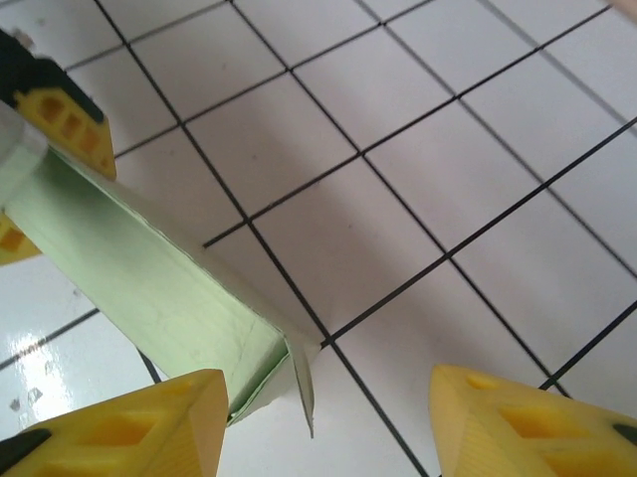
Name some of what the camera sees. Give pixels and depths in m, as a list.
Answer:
- box (160, 299): 0.148 m

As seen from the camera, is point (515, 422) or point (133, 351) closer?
point (515, 422)

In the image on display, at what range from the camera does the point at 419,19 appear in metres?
0.356

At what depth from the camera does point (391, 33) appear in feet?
1.142

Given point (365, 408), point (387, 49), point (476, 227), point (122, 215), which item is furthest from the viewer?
point (387, 49)

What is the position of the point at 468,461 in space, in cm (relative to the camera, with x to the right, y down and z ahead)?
(2.7, 4.0, 7.1)

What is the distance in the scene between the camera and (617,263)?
275 millimetres

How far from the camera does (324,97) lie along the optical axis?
0.319m

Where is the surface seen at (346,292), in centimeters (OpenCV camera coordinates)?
(1.9, 3.3, 26.0)

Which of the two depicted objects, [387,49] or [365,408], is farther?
[387,49]

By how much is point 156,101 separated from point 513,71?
0.300 metres

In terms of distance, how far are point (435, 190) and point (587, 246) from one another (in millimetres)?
115

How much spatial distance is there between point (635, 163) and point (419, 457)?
0.279 meters

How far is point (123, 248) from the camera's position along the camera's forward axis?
0.153 meters

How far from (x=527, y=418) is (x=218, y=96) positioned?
0.310m

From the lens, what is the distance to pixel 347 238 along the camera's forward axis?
27.5 centimetres

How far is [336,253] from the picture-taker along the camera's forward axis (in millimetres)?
270

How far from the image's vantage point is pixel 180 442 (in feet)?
0.220
